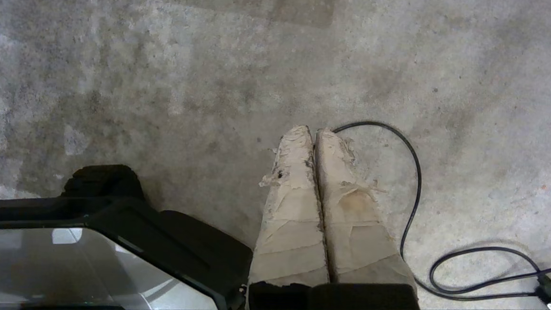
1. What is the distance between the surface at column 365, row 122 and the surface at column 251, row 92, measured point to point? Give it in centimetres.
Best guess: 19.9 centimetres.
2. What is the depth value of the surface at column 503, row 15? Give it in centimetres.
Approximately 45.5 centimetres.
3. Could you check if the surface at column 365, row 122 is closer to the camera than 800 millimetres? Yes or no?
Yes
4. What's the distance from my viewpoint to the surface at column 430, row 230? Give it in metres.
Maybe 0.552 metres.
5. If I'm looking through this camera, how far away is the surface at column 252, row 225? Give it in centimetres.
Maybe 58.2 centimetres.
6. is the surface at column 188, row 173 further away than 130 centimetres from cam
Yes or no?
No
